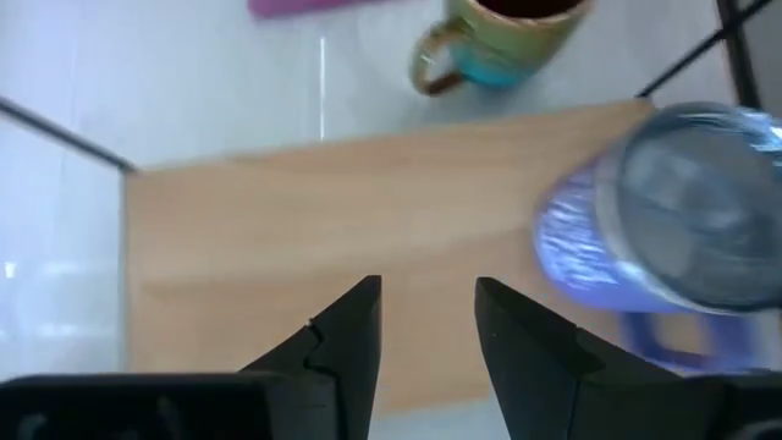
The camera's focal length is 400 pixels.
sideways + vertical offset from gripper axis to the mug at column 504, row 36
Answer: right by 60 mm, up by 83 mm
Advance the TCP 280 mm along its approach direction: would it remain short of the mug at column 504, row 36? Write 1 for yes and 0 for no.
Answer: 0
